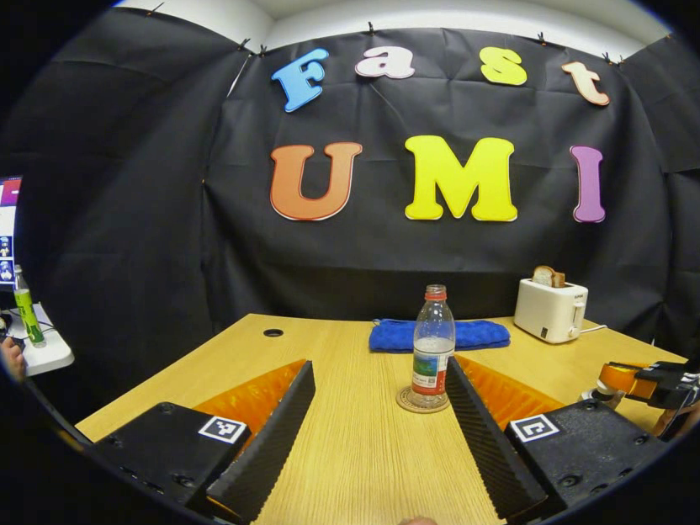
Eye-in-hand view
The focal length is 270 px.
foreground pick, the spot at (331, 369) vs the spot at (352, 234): the spot at (331, 369)
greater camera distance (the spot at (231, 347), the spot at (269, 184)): the spot at (269, 184)
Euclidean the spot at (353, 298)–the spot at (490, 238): 446 mm
